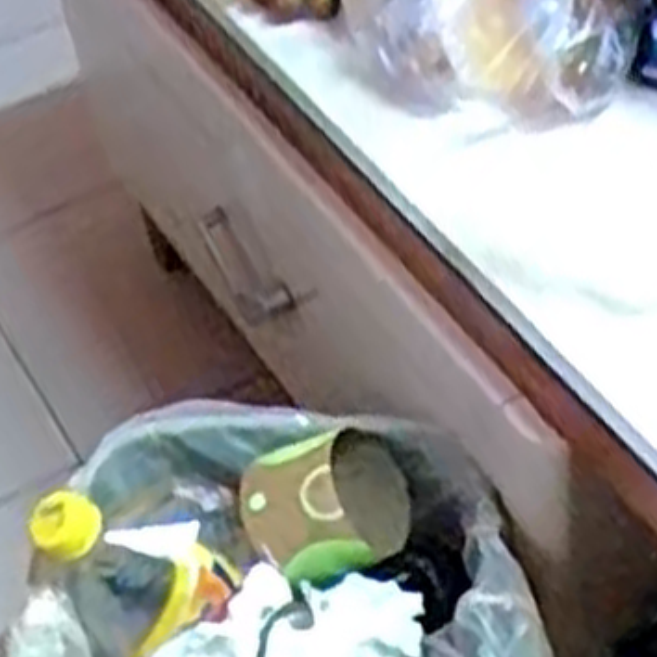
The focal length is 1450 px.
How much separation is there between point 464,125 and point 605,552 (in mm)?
237

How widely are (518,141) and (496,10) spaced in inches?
2.61

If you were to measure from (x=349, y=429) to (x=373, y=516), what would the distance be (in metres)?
0.05

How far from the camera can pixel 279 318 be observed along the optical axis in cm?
96.6

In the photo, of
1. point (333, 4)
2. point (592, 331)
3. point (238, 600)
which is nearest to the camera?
point (592, 331)

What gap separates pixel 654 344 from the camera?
0.65m

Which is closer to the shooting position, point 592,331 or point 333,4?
point 592,331

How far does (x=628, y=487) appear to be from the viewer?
0.68 metres

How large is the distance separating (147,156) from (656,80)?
2.227ft

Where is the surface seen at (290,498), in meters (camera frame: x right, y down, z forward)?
(-0.019, 0.088, 0.757)

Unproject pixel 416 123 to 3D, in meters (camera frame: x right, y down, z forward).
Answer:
(0.046, -0.106, 0.746)

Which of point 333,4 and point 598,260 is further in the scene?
point 333,4

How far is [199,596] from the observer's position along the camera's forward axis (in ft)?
2.43

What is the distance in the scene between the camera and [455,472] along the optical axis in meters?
0.79

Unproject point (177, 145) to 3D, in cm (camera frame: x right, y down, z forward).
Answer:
(-13.4, -16.3, 130.5)

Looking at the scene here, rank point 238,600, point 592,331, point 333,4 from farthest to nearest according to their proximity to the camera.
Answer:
point 333,4, point 238,600, point 592,331

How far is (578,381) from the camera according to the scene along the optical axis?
2.193 feet

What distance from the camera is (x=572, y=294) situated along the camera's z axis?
670mm

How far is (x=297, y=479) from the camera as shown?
2.483ft

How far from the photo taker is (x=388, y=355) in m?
0.95

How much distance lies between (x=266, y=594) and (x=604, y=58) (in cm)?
32.1

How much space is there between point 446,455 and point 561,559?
0.09 meters
